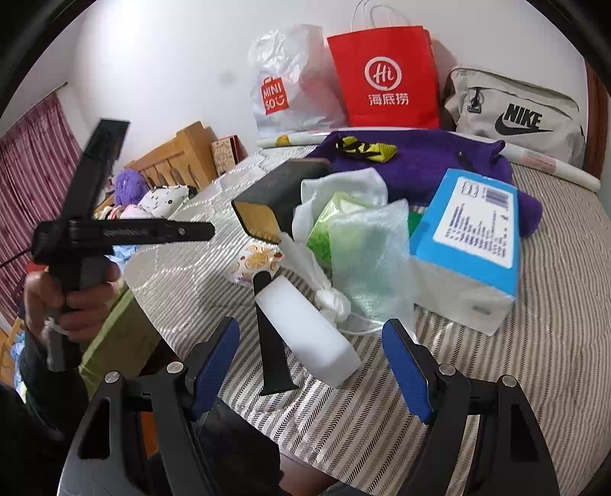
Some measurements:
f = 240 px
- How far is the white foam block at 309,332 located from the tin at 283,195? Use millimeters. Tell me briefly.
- Looks like 163mm.
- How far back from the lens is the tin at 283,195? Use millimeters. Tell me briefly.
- Roughly 252mm.
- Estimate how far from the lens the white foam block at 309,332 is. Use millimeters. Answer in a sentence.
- The depth is 141mm.
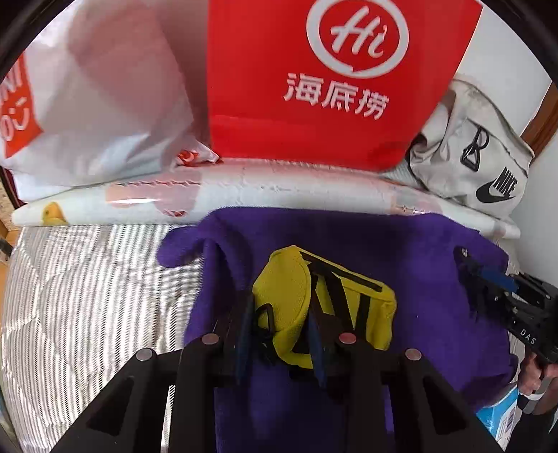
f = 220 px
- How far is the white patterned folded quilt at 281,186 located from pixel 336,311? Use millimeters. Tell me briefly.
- Looks like 98mm.
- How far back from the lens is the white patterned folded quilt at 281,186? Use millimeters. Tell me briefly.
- Roughly 167mm.
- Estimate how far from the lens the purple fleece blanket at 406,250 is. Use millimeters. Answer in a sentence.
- The depth is 182mm.
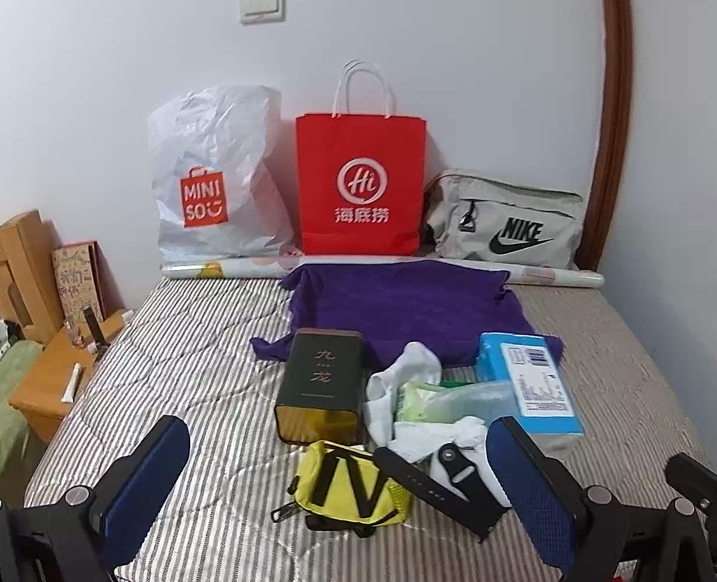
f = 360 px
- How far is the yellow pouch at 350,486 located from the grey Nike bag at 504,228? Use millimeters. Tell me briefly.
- Looks like 538mm.
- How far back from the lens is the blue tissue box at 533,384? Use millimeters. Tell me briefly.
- Roughly 339mm.
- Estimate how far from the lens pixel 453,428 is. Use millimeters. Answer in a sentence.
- The depth is 303mm.
